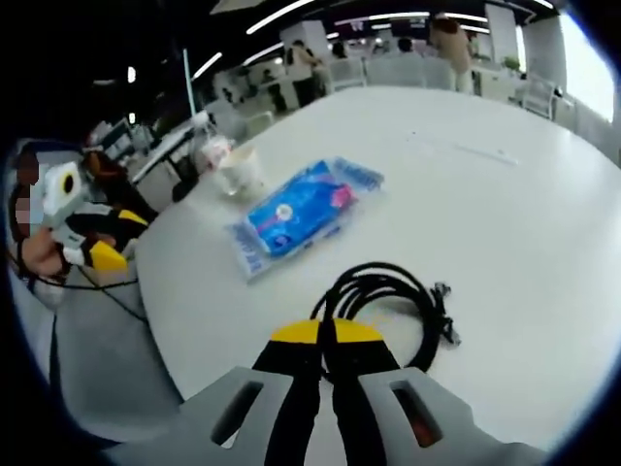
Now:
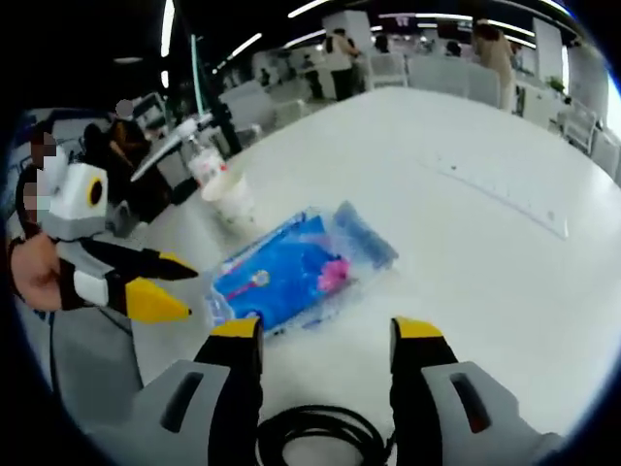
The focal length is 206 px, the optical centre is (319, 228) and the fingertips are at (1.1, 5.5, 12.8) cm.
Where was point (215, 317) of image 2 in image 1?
[248, 254]
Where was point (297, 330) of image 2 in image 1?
[321, 240]
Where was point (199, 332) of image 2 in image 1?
[232, 273]
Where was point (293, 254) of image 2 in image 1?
[307, 190]
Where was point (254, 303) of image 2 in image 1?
[281, 229]
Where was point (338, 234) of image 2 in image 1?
[337, 173]
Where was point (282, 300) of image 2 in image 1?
[304, 222]
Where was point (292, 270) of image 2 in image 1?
[308, 200]
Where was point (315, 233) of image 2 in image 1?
[321, 173]
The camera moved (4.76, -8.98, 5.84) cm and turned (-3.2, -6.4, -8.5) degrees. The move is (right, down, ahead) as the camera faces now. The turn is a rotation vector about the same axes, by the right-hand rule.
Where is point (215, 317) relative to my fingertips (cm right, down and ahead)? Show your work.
Match in image 1: (248, 254)
Lens distortion: too large to triangulate
Depth by eye ~ 18.6 cm
Right of the camera ~ -11.1 cm
Down from the camera ~ 9.6 cm
Offset = (right, down, depth) - fingertips = (-11.1, 9.6, 18.6) - (1.1, 5.5, 12.8) = (-12.2, 4.1, 5.8) cm
Would the fingertips close on that exact spot? no
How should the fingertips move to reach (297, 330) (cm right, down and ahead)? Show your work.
Match in image 1: (321, 240)
Lens distortion: too large to triangulate
Depth by eye ~ 17.9 cm
Right of the camera ~ -2.1 cm
Down from the camera ~ 9.7 cm
Offset = (right, down, depth) - fingertips = (-2.1, 9.7, 17.9) - (1.1, 5.5, 12.8) = (-3.2, 4.2, 5.1) cm
Would the fingertips close on that exact spot? no
